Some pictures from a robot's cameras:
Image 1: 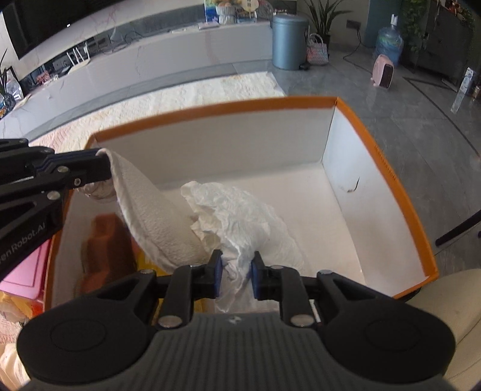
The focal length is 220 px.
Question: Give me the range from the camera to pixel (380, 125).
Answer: 0.992 metres

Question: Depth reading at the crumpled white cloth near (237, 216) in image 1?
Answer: 0.137 metres

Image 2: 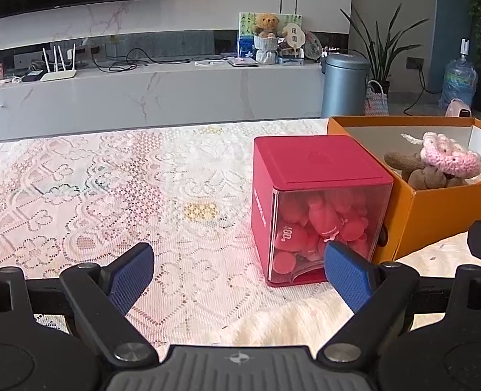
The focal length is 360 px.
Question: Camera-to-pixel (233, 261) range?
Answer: 0.395 metres

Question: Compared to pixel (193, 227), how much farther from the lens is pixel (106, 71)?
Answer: 1.280 metres

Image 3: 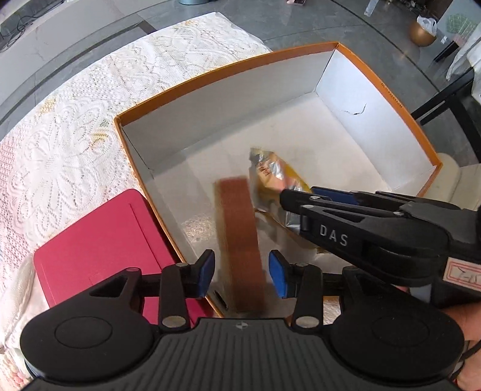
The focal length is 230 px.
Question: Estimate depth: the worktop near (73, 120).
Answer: 0.268 metres

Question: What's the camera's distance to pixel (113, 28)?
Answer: 0.958 metres

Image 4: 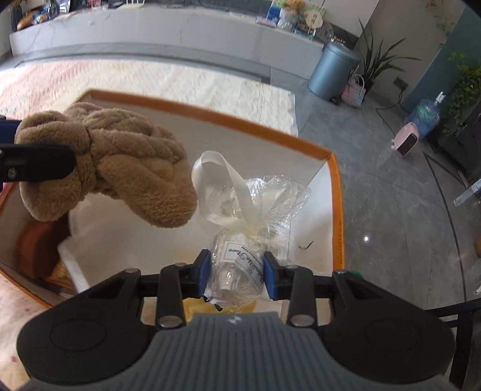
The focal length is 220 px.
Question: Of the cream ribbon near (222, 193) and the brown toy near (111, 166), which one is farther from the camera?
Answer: the cream ribbon

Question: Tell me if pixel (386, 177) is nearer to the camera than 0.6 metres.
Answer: no

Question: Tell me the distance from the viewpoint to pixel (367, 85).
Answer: 1.379 metres

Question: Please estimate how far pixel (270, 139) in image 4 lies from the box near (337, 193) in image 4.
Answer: 0.083 metres

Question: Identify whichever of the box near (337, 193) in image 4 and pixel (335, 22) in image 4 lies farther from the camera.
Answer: pixel (335, 22) in image 4

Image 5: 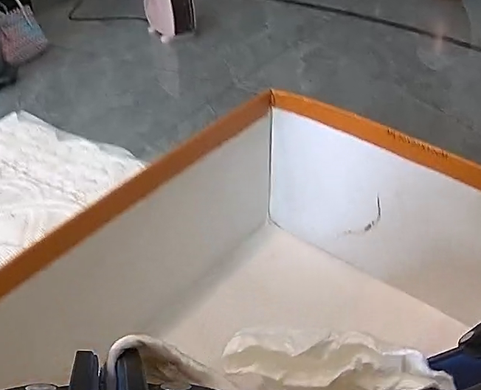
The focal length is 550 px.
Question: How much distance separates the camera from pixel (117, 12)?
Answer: 2.051 metres

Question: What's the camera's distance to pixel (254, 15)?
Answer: 1.973 metres

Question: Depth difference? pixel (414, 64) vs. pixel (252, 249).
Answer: 1.312 metres

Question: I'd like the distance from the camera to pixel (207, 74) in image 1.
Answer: 1.359 metres

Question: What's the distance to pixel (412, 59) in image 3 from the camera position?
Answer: 1.193 metres

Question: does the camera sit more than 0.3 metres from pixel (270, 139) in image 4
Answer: no

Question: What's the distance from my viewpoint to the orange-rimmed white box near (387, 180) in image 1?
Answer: 0.163 metres

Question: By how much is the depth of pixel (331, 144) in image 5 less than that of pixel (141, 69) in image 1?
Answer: 0.985 metres

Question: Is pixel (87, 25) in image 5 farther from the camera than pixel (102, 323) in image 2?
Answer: yes

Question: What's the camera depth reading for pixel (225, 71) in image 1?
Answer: 1.369 metres

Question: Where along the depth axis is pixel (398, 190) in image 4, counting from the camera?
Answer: 1.084 metres

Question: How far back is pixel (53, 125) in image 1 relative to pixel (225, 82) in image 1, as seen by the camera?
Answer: 0.812 metres

